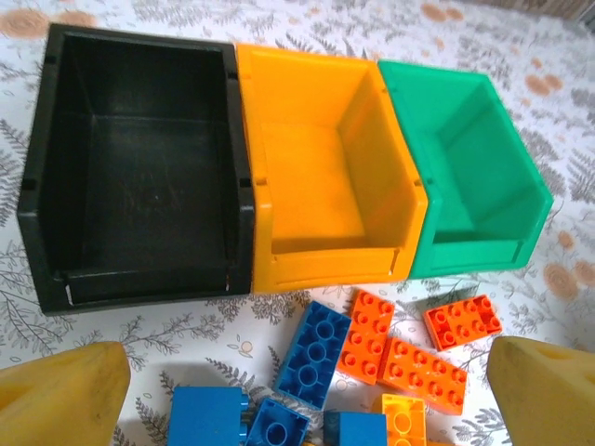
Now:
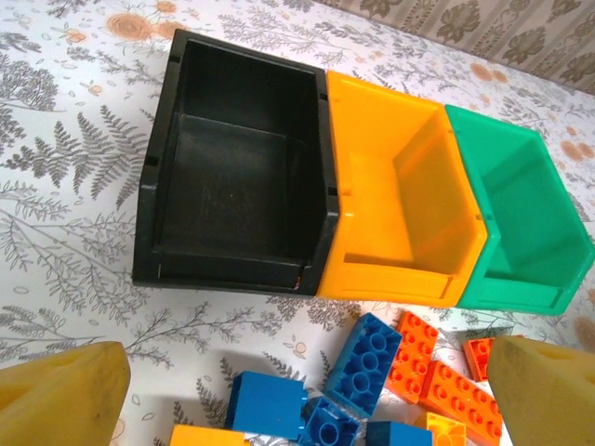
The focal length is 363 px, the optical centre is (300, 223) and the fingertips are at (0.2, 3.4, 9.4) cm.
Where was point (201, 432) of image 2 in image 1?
out of view
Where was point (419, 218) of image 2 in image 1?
[366, 189]
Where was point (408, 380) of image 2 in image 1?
[363, 362]
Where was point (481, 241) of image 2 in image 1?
[422, 208]
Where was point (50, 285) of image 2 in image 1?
out of view
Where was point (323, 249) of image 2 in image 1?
[246, 246]
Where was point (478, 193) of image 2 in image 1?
[416, 156]
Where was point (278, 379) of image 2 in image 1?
[213, 389]
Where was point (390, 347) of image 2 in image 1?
[340, 332]
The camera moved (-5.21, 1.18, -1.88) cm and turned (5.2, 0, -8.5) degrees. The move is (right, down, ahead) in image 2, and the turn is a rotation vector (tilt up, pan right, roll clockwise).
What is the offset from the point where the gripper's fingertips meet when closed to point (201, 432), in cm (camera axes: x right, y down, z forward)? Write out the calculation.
In image 1: out of view, so can't triangulate
Estimated depth ≈ 19.2 cm
Right of the camera ≈ -5.3 cm
Down from the camera ≈ 11.2 cm
From the fingertips = (right, down, depth) - fingertips = (-5.3, 11.2, 19.2) - (0.2, 3.4, 9.4) = (-5.5, 7.8, 9.8) cm
Between the fingers? no
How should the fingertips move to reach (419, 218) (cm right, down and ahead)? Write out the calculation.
In image 1: (366, 189)
Lens distortion: small
Corrected for the turn = (366, 189) rotated by (-5.2, 0, 8.5) degrees = (368, 232)
Disparity in x = 368 - 419 = -51 px
Pixels from centre = 368 - 300 = 68 px
Depth = (focal length · move right - pixels from centre · move ahead) / disparity = (363 · (-5.21) - 68 · (-1.88)) / (-51) = (-1891.23 - (-127.84)) / (-51) = -1763.39 / (-51) = 34.6 cm
Right of the camera = (x - centre x) · depth / focal length = (419 - 300) · 34.6 / 363 = 11.3 cm
Down from the camera = (y - centre y) · depth / focal length = (218 - 223) · 34.6 / 363 = -0.5 cm
From the fingertips = (right, down, depth) - fingertips = (11.3, -0.5, 34.6) - (0.2, 3.4, 9.4) = (11.1, -3.9, 25.2) cm
Between the fingers? no
